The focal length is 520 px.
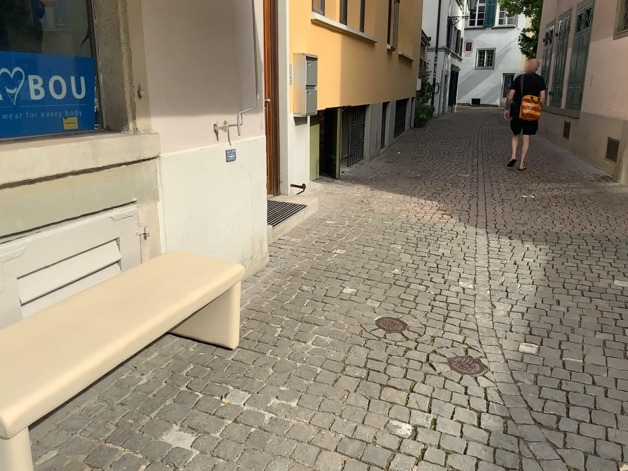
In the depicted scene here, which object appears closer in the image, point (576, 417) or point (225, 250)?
point (576, 417)

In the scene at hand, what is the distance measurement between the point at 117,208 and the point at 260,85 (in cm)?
161

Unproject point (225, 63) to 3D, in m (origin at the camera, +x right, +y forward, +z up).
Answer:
(-0.51, 3.23, 1.07)

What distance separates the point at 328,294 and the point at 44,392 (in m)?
2.20

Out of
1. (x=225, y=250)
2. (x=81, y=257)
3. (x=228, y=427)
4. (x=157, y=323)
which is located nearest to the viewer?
(x=157, y=323)

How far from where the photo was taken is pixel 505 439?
2227 millimetres

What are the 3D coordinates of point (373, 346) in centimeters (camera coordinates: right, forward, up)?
(36, 291, -61)

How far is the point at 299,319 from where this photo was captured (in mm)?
3180

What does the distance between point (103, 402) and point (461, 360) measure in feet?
5.92

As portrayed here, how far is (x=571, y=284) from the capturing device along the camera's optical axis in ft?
12.7

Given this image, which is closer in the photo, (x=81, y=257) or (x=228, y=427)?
(x=228, y=427)

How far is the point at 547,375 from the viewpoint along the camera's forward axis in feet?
8.84

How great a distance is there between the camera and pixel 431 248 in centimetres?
468

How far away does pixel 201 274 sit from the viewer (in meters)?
2.49

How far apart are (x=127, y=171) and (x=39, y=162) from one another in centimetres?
50

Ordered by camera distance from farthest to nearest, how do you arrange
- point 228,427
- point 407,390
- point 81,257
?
1. point 407,390
2. point 81,257
3. point 228,427

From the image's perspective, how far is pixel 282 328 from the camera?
3.04 meters

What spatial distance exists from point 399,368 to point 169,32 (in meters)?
2.11

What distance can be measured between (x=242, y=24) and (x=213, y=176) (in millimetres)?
1015

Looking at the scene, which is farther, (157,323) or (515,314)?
(515,314)

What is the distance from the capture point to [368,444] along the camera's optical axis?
213cm

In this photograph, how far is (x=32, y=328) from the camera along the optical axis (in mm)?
1897

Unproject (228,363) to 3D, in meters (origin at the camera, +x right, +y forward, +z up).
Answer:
(-0.41, 2.65, -0.65)
